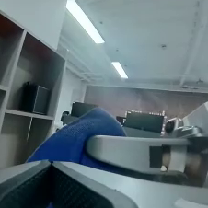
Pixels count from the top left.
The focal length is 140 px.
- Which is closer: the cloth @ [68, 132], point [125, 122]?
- the cloth @ [68, 132]
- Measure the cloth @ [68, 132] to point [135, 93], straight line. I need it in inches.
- ~225.8 in
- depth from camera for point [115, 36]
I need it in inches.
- ~123.4 in
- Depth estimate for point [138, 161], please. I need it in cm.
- ~13.4 cm
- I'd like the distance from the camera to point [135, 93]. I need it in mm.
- ~5720 mm
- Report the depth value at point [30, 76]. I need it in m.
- ~0.564 m
